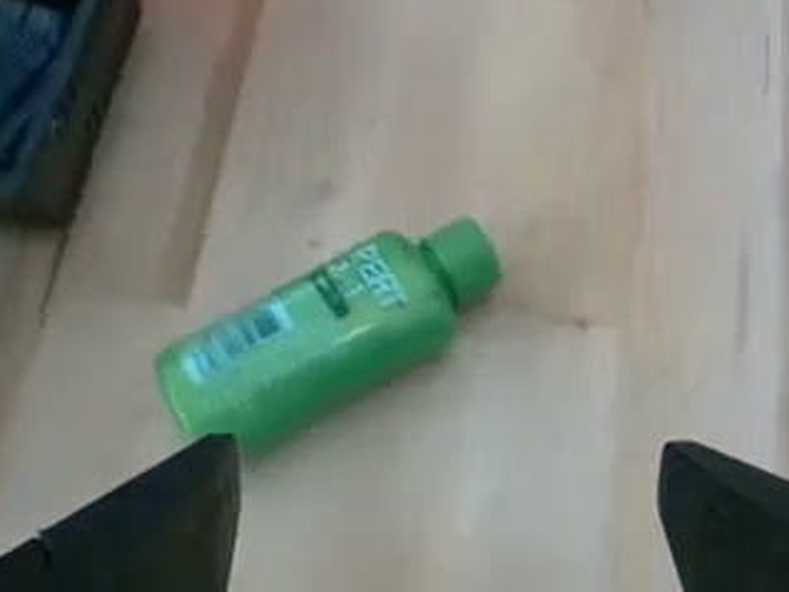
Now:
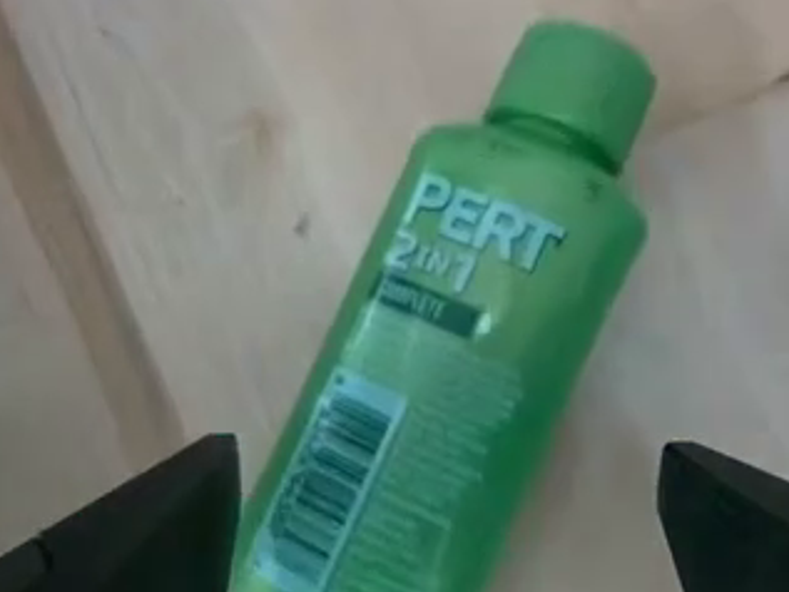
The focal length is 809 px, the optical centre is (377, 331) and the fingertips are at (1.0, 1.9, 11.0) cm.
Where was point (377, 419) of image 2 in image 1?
[276, 325]
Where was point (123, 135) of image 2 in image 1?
[262, 151]
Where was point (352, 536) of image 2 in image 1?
[230, 366]
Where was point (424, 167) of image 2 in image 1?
[374, 242]
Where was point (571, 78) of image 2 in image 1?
[461, 249]
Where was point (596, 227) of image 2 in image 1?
[423, 310]
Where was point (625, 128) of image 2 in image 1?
[473, 290]
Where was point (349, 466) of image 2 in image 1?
[250, 336]
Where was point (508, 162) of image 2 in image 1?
[407, 262]
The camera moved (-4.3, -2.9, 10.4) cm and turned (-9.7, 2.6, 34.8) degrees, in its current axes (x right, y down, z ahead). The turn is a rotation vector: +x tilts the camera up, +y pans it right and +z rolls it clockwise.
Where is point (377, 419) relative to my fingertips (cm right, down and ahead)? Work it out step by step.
In image 1: (276, 325)
Lens distortion: small
Corrected for the turn = (276, 325) rotated by (9.7, -2.6, -34.8) degrees = (214, 266)
Shift in x = 214 - 377 = -163 px
Pixels from centre = 214 - 377 = -163 px
Depth = (focal length * move right - pixels from centre * move ahead) / shift = (809 * (-4.3) - (-163) * 10.4) / (-163) = (-3478.7 - (-1695.2)) / (-163) = -1783.5 / (-163) = 10.9 cm
Right of the camera = (x - centre x) * depth / focal length = (377 - 377) * 10.9 / 809 = 0.0 cm
Down from the camera = (y - centre y) * depth / focal length = (419 - 331) * 10.9 / 809 = 1.2 cm
Offset = (right, down, depth) - fingertips = (0.0, 1.2, 10.9) - (1.0, 1.9, 11.0) = (-1.0, -0.7, -0.1) cm
Would closing now pinch that exact spot? yes
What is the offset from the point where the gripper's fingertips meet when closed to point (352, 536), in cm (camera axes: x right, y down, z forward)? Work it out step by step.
In image 1: (230, 366)
Lens distortion: small
Corrected for the turn = (230, 366) rotated by (9.7, -2.6, -34.8) degrees = (200, 326)
Shift in y = 326 - 536 = -210 px
Pixels from centre = 326 - 331 = -5 px
Depth = (focal length * move down - pixels from centre * move ahead) / shift = (809 * (-2.9) - (-5) * 10.4) / (-210) = (-2346.1 - (-52)) / (-210) = -2294.1 / (-210) = 10.9 cm
Right of the camera = (x - centre x) * depth / focal length = (352 - 377) * 10.9 / 809 = -0.3 cm
Down from the camera = (y - centre y) * depth / focal length = (536 - 331) * 10.9 / 809 = 2.8 cm
Offset = (right, down, depth) - fingertips = (-0.3, 2.8, 10.9) - (1.0, 1.9, 11.0) = (-1.3, 0.9, -0.1) cm
Would closing now pinch that exact spot? yes
